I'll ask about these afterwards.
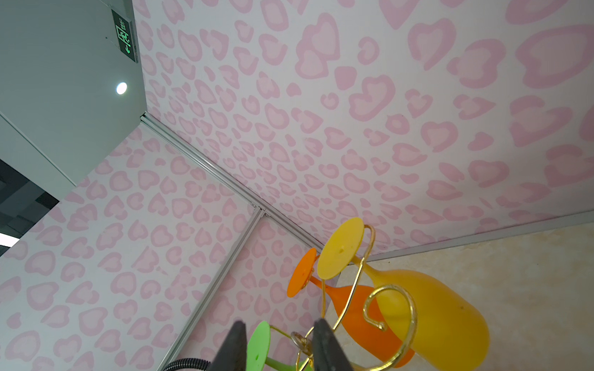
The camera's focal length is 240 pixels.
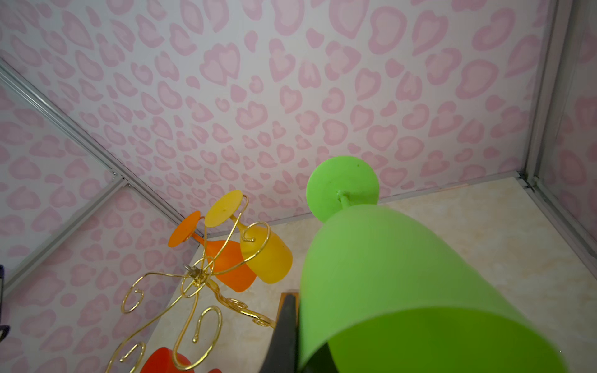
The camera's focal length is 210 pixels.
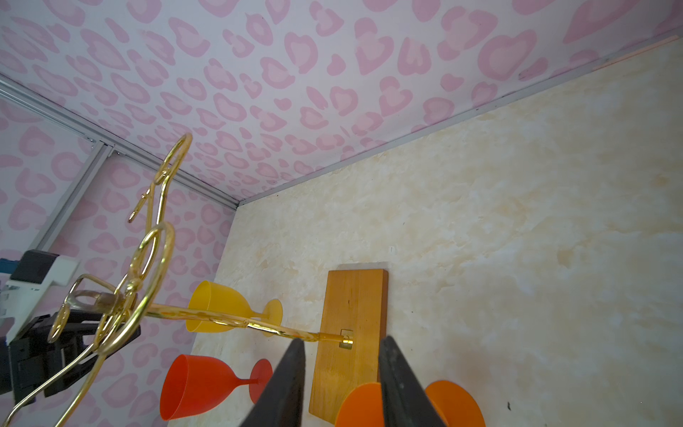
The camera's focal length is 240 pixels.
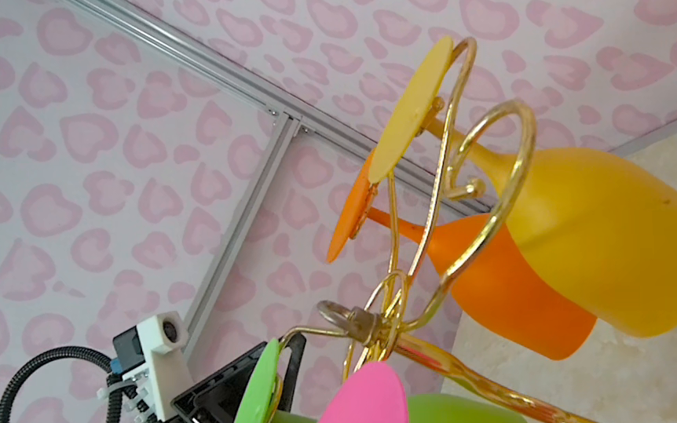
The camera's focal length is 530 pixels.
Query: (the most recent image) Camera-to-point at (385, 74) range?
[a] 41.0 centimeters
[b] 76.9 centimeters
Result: [b]
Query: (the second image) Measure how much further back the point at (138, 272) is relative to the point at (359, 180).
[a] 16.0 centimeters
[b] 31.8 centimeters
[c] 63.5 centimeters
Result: [c]
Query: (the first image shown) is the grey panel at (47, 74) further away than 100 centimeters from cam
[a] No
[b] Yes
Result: [b]
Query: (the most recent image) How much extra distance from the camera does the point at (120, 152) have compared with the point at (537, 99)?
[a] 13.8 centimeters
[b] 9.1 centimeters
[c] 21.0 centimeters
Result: [c]
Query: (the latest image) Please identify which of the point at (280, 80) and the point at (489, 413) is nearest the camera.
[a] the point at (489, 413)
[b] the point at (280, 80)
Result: [a]
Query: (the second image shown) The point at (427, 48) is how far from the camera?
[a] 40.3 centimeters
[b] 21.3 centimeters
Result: [a]
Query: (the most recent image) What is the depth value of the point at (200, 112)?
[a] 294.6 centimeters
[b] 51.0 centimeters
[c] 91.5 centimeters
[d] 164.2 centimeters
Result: [c]
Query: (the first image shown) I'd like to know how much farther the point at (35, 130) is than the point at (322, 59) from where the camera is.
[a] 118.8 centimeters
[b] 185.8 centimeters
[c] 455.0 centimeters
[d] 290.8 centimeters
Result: [a]
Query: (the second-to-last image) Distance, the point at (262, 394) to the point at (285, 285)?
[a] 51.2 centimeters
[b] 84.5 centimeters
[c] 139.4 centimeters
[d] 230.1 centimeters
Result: [a]
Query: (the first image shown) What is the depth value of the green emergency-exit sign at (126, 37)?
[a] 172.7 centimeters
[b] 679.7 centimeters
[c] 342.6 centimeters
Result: [a]
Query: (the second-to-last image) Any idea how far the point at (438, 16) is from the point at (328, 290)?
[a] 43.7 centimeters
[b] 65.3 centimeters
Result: [a]
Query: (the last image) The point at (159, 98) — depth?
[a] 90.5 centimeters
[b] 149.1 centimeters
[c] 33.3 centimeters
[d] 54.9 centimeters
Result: [a]
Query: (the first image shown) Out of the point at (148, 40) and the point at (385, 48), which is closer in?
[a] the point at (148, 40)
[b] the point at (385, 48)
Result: [b]
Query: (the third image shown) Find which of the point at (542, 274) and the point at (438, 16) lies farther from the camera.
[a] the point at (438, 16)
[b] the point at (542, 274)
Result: [a]
